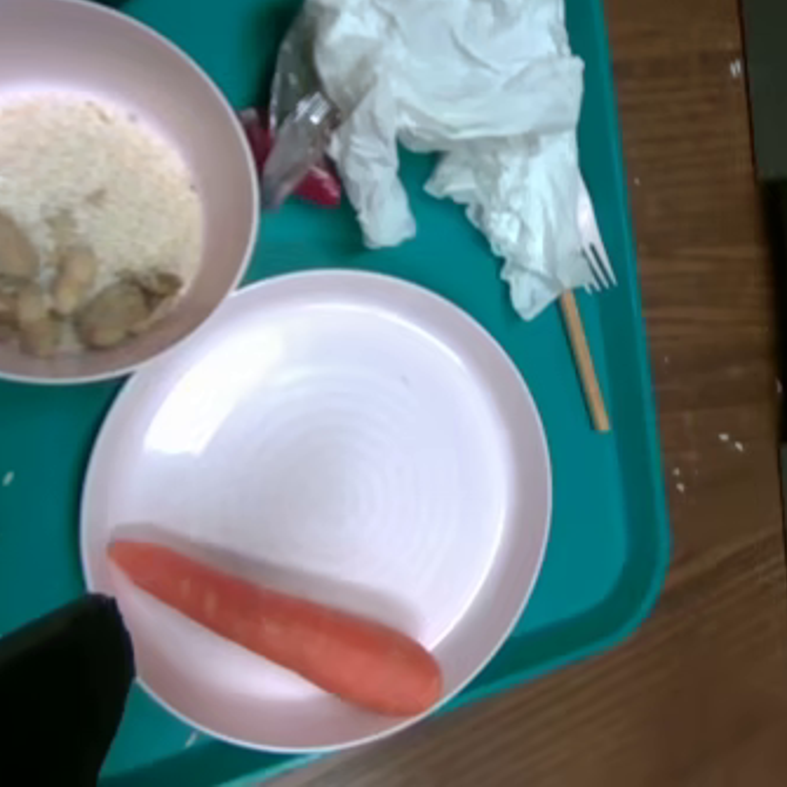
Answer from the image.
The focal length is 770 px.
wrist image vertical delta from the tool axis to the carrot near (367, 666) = down 15.5 cm
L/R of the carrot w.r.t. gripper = left
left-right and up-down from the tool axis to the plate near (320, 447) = left 7.0 cm, down 9.5 cm
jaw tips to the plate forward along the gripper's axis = 19.5 cm
